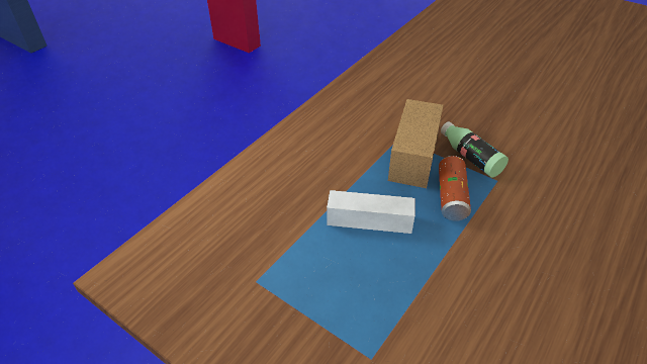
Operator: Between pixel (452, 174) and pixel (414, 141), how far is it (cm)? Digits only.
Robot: 9.7
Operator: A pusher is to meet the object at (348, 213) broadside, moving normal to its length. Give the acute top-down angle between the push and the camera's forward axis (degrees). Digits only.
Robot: 8
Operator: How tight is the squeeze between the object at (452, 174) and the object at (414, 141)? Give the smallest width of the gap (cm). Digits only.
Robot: 1.4
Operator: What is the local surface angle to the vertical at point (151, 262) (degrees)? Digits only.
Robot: 90
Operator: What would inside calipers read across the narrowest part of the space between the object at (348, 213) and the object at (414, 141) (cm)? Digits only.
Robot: 8.1
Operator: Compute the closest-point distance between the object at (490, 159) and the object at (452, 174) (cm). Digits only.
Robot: 3.2
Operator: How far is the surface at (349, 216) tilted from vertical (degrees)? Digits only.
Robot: 0
